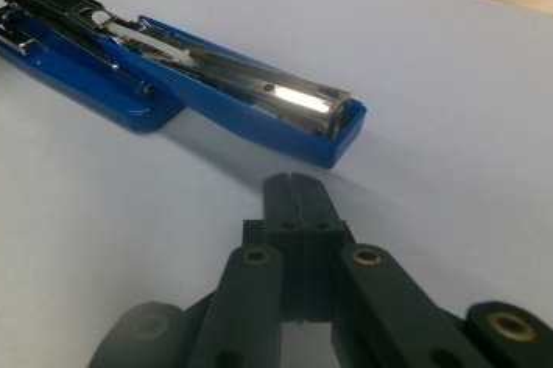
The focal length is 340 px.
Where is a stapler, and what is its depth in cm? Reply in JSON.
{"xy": [139, 69], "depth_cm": 14.1}
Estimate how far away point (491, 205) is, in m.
0.129
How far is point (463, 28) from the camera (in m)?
0.200
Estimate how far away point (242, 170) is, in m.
0.140
